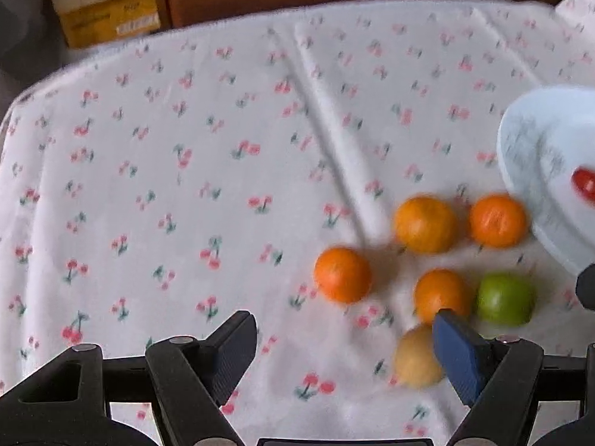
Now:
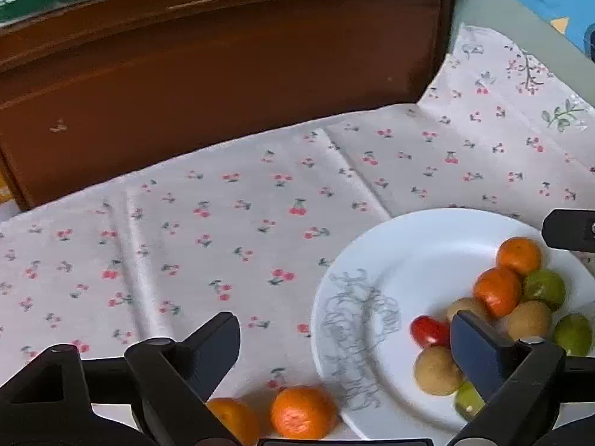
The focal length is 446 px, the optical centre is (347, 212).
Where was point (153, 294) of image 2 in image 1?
[332, 108]
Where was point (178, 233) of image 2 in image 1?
[353, 63]
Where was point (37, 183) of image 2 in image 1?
[193, 4]
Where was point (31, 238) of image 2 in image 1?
[183, 53]
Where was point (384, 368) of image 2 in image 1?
[556, 199]
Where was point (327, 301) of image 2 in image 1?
[508, 135]
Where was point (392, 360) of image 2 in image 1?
[561, 195]
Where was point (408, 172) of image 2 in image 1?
[553, 59]
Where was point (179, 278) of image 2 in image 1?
[359, 99]
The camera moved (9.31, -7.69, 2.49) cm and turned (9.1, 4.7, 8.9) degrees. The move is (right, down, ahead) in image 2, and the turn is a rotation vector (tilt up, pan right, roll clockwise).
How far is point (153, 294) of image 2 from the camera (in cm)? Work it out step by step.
In image 1: (332, 108)
Lens distortion: too large to triangulate
Depth: about 28.8 cm
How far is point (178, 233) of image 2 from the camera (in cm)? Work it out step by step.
In image 1: (353, 63)
Lens distortion: too large to triangulate
Depth: about 32.9 cm
